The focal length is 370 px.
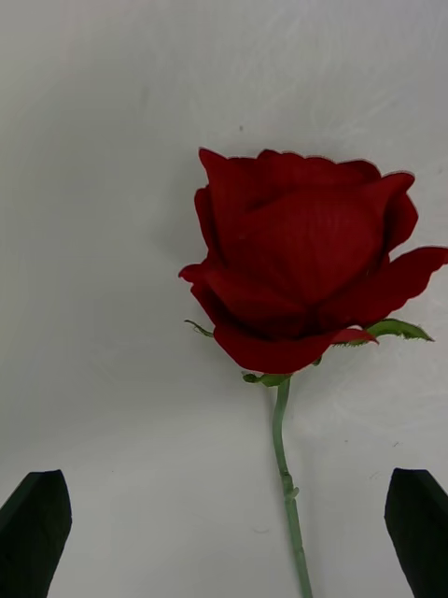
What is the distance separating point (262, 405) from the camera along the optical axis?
177 millimetres

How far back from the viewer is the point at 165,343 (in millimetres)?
180

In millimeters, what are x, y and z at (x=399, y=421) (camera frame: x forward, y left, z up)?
(168, -83, -56)

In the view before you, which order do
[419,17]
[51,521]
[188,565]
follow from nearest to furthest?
[51,521], [419,17], [188,565]

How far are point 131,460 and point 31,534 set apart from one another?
0.119m

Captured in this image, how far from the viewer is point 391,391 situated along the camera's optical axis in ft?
0.546

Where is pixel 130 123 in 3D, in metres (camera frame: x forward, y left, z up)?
(0.165, 0.040, 0.080)

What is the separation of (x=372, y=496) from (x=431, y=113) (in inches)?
6.82

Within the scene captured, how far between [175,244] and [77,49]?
0.318 feet

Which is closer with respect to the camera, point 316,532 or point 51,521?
point 51,521

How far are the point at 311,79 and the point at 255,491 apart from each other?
0.633ft

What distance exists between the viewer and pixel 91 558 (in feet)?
0.689

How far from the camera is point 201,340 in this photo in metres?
0.177

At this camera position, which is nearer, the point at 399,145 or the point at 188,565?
the point at 399,145

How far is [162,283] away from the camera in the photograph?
0.574 ft

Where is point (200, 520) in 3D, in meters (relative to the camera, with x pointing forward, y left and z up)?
(0.194, 0.010, -0.118)

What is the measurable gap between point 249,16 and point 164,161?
0.068 metres

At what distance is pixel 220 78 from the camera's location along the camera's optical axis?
0.155 meters

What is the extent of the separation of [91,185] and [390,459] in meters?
0.192

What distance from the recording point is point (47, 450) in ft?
0.664

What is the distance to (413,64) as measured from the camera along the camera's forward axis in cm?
14.3

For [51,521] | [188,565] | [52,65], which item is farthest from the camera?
[188,565]

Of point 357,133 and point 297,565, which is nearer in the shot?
point 357,133
